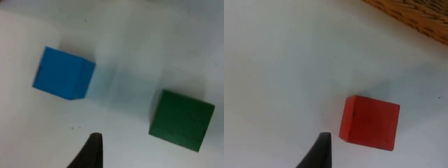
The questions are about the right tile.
Question: Quick sanity check: the spot at pixel (263, 160) more than 320 millimetres out from the camera?
(1) No (2) Yes
Answer: (1) No

Question: What's the range from the camera to the red cube at (370, 122)?
(1) 122 millimetres (2) 68 millimetres (3) 218 millimetres
Answer: (3) 218 millimetres

Question: What's the as-the-crow-flies distance from the spot at pixel (263, 160) to the spot at pixel (253, 106)?
(1) 62 millimetres (2) 117 millimetres
Answer: (1) 62 millimetres

Question: So how far away from us is the spot at pixel (312, 13) in this picture?
(1) 276 millimetres (2) 138 millimetres (3) 195 millimetres
Answer: (1) 276 millimetres

Question: Can you tell how far the spot at pixel (416, 26) is from the camera?
(1) 284 millimetres (2) 102 millimetres (3) 144 millimetres (4) 202 millimetres
Answer: (1) 284 millimetres

Question: depth of the spot at pixel (239, 14)
(1) 138 millimetres (2) 262 millimetres
Answer: (2) 262 millimetres

Question: Between the spot at pixel (416, 26) and the red cube at (370, 122), what's the distance?
(1) 291 millimetres (2) 562 millimetres (3) 151 millimetres (4) 78 millimetres
Answer: (3) 151 millimetres

